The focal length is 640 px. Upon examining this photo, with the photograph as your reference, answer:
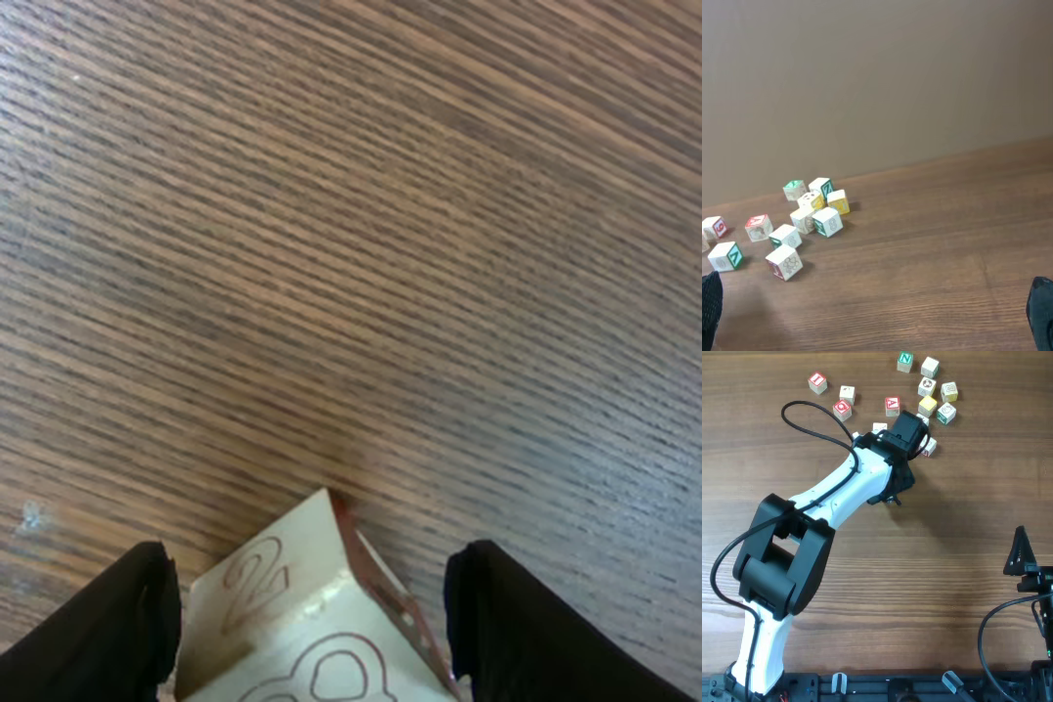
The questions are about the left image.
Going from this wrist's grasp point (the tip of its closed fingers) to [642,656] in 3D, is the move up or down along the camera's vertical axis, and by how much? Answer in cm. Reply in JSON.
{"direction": "down", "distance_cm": 2.8}

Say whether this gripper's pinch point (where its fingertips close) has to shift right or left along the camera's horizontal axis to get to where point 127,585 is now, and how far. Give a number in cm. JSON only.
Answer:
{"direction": "left", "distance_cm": 2.2}

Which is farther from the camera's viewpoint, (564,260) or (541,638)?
(564,260)

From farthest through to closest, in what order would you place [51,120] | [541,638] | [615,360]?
[615,360]
[51,120]
[541,638]

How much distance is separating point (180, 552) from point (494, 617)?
5.8 cm

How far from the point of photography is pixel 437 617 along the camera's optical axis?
0.122 m

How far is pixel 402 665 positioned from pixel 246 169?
7.7 cm

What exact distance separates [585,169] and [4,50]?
0.095m

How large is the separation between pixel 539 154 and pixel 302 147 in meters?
0.040

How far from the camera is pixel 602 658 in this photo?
0.061m

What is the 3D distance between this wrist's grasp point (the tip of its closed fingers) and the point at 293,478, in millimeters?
21

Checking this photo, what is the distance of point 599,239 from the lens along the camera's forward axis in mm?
113

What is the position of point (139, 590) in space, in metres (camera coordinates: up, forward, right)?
(-0.030, 0.078, -0.027)

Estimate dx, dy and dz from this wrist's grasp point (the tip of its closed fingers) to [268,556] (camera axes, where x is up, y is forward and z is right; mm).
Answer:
(1, 6, -8)

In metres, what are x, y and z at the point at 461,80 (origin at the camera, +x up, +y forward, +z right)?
(0.044, 0.104, 0.018)

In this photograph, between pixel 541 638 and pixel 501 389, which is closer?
pixel 541 638

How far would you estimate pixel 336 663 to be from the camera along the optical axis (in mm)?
81

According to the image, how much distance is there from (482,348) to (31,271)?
3.02 inches

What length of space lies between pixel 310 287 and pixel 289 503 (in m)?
0.039

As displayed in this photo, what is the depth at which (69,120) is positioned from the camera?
9.6 cm

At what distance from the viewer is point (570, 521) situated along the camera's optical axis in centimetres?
12.2

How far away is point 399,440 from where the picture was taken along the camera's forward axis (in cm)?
11.4

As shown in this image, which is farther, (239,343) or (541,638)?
(239,343)

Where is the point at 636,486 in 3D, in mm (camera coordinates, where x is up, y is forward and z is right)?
(-26, 123, 55)

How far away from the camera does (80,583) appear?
0.111m

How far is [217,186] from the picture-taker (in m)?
0.101

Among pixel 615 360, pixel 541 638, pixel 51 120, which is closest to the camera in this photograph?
pixel 541 638
